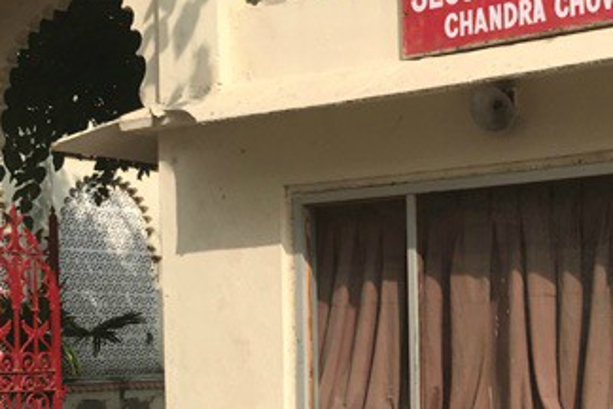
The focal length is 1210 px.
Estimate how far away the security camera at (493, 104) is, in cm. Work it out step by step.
Edges: (496, 82), (496, 134)
Real size: about 24.6 cm
Apparent size = 134 - 82 = 52 px
Depth = focal length * real size / apparent size = 1210 * 24.6 / 52 = 572.4 cm
